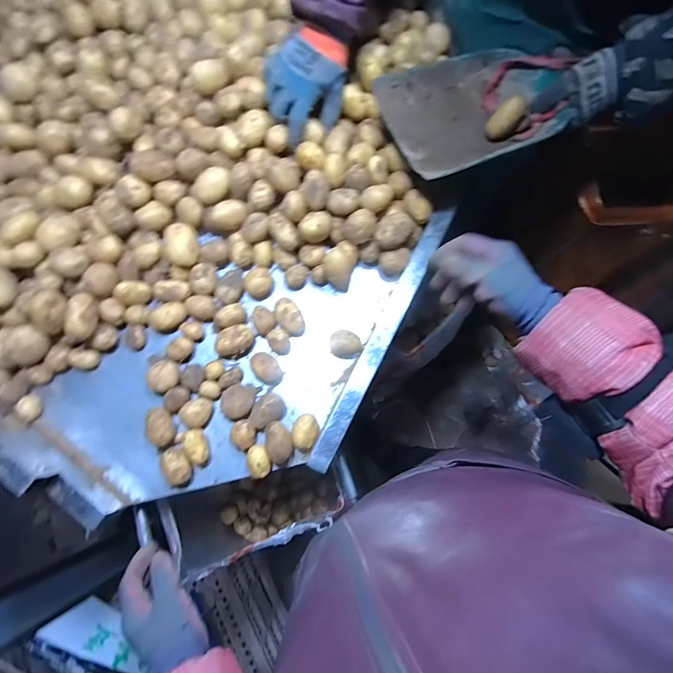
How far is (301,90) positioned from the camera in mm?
499

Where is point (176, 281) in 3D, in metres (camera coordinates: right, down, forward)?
(-0.227, -0.078, 0.525)

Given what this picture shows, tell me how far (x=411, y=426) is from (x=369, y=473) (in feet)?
0.721

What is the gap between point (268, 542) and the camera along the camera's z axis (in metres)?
0.527

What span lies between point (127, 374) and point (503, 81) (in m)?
0.677

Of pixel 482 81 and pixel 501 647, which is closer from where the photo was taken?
pixel 501 647

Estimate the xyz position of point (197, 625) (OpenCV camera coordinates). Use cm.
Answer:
(-13.9, 29.0, 37.0)

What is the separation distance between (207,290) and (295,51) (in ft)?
1.101

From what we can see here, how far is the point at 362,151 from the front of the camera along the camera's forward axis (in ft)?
1.725

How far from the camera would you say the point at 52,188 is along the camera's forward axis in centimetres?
51.0

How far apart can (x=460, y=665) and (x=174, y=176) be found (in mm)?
584

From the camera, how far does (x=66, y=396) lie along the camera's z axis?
0.501 m

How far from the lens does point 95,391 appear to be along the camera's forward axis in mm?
509

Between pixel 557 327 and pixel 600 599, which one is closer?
pixel 600 599

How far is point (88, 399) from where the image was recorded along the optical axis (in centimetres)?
50.5

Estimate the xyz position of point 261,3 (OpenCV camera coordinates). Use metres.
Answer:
(-0.117, -0.521, 0.577)

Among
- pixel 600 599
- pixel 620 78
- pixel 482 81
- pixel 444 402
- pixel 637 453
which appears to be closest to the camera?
pixel 600 599

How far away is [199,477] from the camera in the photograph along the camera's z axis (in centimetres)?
48.0

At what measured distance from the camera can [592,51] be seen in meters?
0.475

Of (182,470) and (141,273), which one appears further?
(141,273)

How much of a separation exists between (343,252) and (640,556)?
0.435 m

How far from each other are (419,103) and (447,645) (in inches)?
23.21

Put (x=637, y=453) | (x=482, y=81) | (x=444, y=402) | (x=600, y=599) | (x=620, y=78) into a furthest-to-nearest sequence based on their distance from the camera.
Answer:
1. (x=444, y=402)
2. (x=482, y=81)
3. (x=620, y=78)
4. (x=637, y=453)
5. (x=600, y=599)
